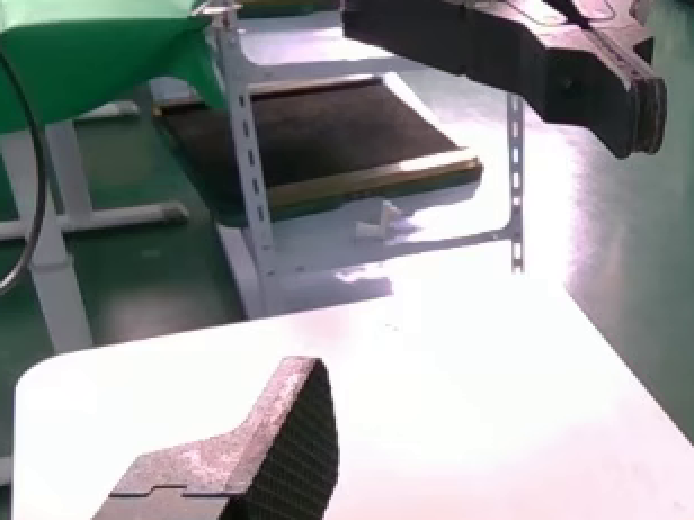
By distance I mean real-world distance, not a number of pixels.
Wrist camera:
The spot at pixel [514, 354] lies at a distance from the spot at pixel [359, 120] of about 122 cm.
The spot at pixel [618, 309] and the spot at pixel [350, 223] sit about 79 cm from each other.
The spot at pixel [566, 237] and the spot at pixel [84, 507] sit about 196 cm from each other.
